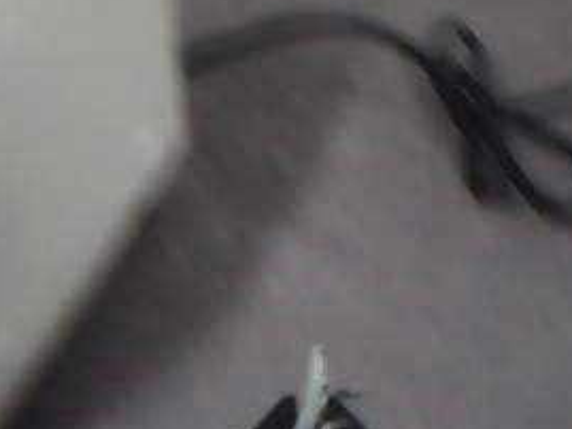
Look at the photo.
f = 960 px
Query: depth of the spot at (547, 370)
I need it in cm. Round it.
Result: 42 cm
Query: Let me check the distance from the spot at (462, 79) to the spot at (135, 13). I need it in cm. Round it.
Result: 18 cm
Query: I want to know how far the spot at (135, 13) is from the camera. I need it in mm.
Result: 387 mm
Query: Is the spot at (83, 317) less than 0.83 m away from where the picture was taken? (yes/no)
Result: yes
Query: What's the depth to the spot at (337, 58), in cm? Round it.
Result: 57 cm
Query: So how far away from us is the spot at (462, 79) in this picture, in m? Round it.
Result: 0.49 m
